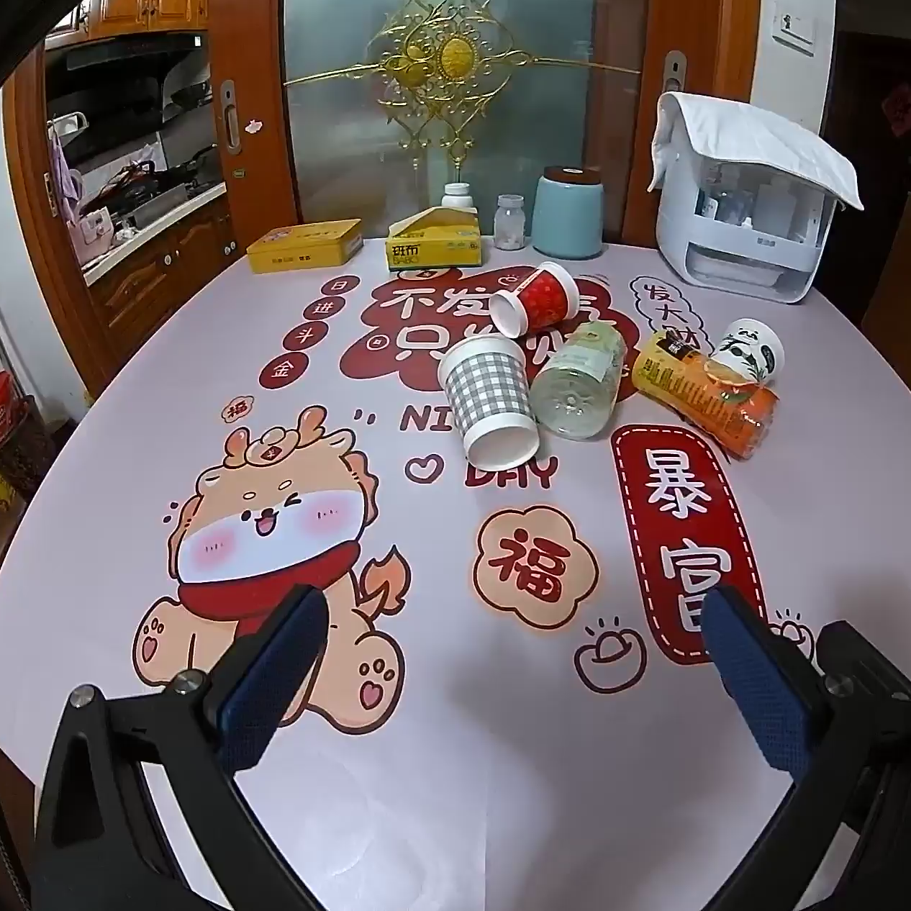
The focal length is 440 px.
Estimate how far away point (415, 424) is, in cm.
36.6
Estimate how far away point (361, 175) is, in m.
0.634
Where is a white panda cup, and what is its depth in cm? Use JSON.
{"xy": [748, 350], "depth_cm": 36.8}
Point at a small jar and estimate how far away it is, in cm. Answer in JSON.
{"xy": [511, 221], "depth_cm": 61.1}
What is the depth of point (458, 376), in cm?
32.4
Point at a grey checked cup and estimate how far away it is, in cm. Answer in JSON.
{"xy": [489, 401], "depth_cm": 30.4}
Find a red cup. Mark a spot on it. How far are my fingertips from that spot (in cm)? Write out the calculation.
Where the fingertips would meet: at (508, 579), depth ≈ 13.1 cm
Red cup: at (540, 300), depth ≈ 42.9 cm
Forward = object depth - fingertip depth = 42.9 - 13.1 = 29.8 cm
Right of the fingertips ≈ 3.1 cm
Down from the fingertips ≈ -20.1 cm
Straight-line distance = √(forward² + right² + down²) = √(29.8² + 3.1² + (-20.1)²) = 36.1 cm
